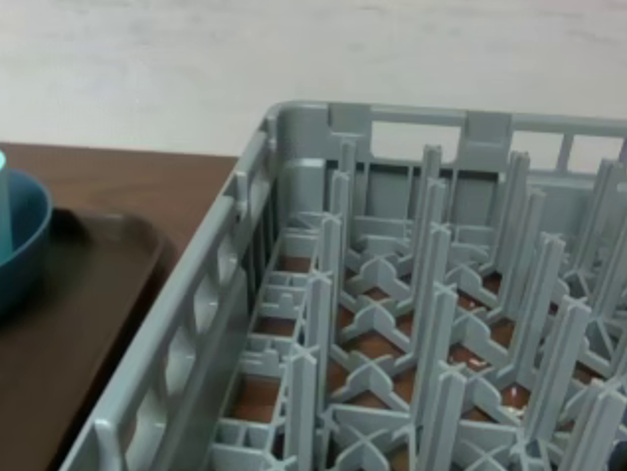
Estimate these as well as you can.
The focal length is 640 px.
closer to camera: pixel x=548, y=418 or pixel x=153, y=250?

pixel x=548, y=418

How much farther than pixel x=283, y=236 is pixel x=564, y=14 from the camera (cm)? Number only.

7.9

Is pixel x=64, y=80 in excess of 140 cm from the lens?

no

